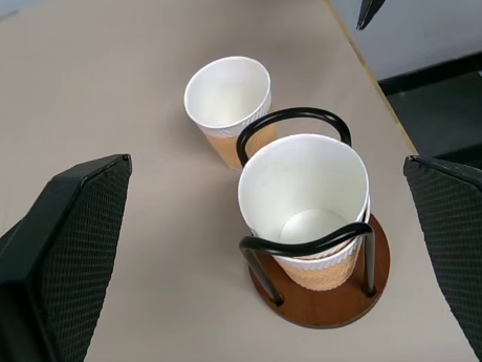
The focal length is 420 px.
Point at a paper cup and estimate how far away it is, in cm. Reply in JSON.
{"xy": [226, 96], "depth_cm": 37.4}
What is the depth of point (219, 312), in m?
0.32
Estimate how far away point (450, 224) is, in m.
0.09
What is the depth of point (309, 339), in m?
0.29
